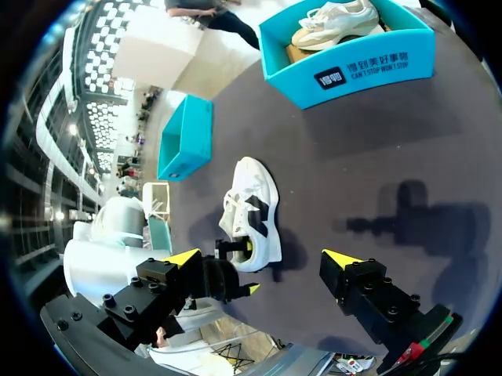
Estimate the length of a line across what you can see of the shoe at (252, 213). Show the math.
Physical span ≈ 12.8 cm
Opposite edges: (223, 215), (275, 213)
Span in the image = √((275 - 223)² + (215 - 213)²) = 52 px
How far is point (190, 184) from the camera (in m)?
0.75
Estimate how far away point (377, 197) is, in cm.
25.4
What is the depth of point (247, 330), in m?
1.52
